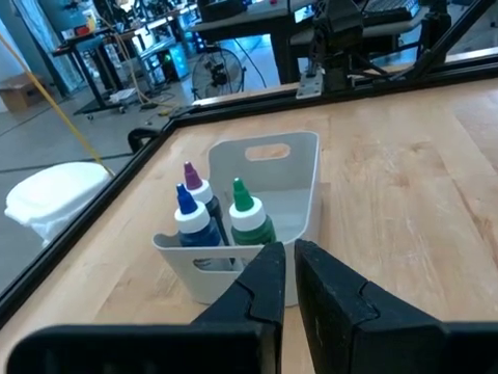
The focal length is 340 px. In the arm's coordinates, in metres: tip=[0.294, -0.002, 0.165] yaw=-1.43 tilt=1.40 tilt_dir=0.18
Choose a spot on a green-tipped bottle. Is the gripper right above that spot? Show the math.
Green-tipped bottle: pixel (253, 230)
Going straight down, the gripper lands: below the picture
Error right in the picture ≈ -0.029 m
Error up in the picture ≈ 0.129 m
Picture right, in the arm's axes = (cos(yaw), sin(yaw)) = (cos(-1.43), sin(-1.43)) = (0.140, -0.990)
Picture up, in the arm's axes = (-sin(yaw), cos(yaw)) = (0.990, 0.140)
Move = error right · picture right + error up · picture up = -0.029 · (0.140, -0.990) + 0.129 · (0.990, 0.140) = (0.124, 0.047) m
Target = tip + move = (0.294, -0.002) + (0.124, 0.047) = (0.418, 0.045) m
Distance to move = √(0.124² + 0.047²) = 0.133 m
Lined up (within 0.02 m)? 0.133 ≥ 0.02, so no
